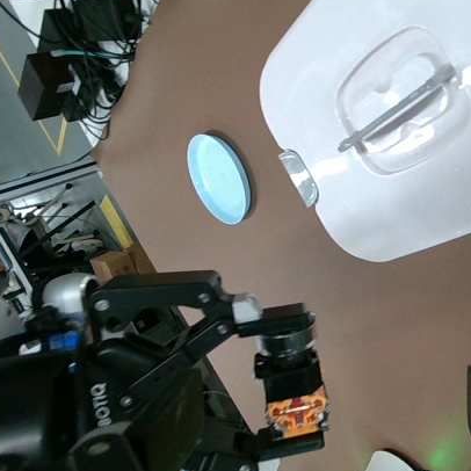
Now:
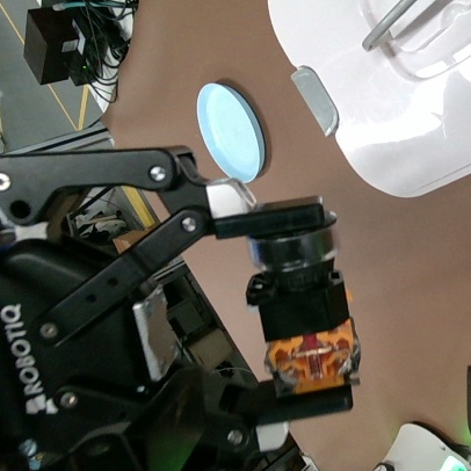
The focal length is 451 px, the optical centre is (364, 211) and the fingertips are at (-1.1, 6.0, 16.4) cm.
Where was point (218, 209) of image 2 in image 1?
[239, 317]
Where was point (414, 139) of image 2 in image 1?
[380, 219]
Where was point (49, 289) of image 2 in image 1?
[127, 373]
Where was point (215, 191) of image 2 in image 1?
[237, 306]
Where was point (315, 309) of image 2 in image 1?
[300, 381]
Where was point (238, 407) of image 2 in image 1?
[245, 448]
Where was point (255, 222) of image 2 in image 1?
[264, 326]
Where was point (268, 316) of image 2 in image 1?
[269, 385]
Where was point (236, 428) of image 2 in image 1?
[245, 463]
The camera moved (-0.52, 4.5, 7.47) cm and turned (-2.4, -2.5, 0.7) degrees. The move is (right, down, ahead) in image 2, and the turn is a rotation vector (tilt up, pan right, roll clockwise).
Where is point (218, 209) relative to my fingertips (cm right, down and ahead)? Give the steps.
Same point in image 1: (239, 317)
Lens distortion: small
Corrected for the turn = (239, 317) rotated by (2.4, 2.5, -0.7) degrees = (262, 298)
Parallax in y = 298 - 209 = 89 px
Pixels from centre = 298 - 211 = 87 px
Depth = (focal length * move down - pixels from centre * move ahead) / parallax = (451 * 4.5 - 87 * 7.47) / 89 = (2029.5 - 649.89) / 89 = 1379.61 / 89 = 15.5 cm
Right of the camera = (x - centre x) * depth / focal length = (218 - 364) * 15.5 / 451 = -5.0 cm
Down from the camera = (y - centre y) * depth / focal length = (209 - 211) * 15.5 / 451 = -0.1 cm
From the fingertips = (right, down, depth) - fingertips = (-5.0, -0.1, 15.5) - (-1.1, 6.0, 16.4) = (-3.9, -6.1, -0.9) cm
Between the fingers? no
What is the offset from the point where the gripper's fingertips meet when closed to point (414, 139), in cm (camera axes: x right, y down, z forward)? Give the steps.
Same point in image 1: (380, 219)
Lens distortion: small
Corrected for the turn = (380, 219) rotated by (2.4, 2.5, -0.7) degrees = (400, 200)
Parallax in y = 200 - 139 = 61 px
Pixels from centre = 200 - 211 = -11 px
Depth = (focal length * move down - pixels from centre * move ahead) / parallax = (451 * 4.5 - (-11) * 7.47) / 61 = (2029.5 - (-82.17)) / 61 = 2111.67 / 61 = 34.6 cm
Right of the camera = (x - centre x) * depth / focal length = (414 - 364) * 34.6 / 451 = 3.8 cm
Down from the camera = (y - centre y) * depth / focal length = (139 - 211) * 34.6 / 451 = -5.5 cm
From the fingertips = (right, down, depth) - fingertips = (3.8, -5.5, 34.6) - (-1.1, 6.0, 16.4) = (4.9, -11.5, 18.2) cm
Between the fingers? no
